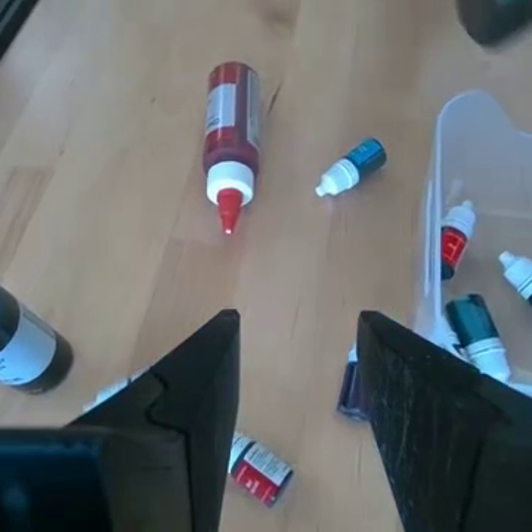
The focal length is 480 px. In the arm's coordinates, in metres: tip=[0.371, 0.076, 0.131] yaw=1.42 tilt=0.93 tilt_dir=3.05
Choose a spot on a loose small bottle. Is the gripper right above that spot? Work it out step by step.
Loose small bottle: at (352, 163)
Where the gripper would land: (299, 463)
Gap right in the picture ≈ 0.039 m
Gap up in the picture ≈ 0.164 m
Picture right, in the arm's axes = (cos(yaw), sin(yaw)) = (cos(1.42), sin(1.42)) = (0.150, 0.989)
Picture up, in the arm's axes = (-sin(yaw), cos(yaw)) = (-0.989, 0.150)
Move = gap right × picture right + gap up × picture up = 0.039 × (0.150, 0.989) + 0.164 × (-0.989, 0.150) = (-0.156, 0.063) m
Goal = tip + move = (0.371, 0.076) + (-0.156, 0.063) = (0.215, 0.139) m
Distance to move = √((-0.156)² + 0.063²) = 0.168 m
Lined up (within 0.02 m)? 0.168 ≥ 0.02, so no
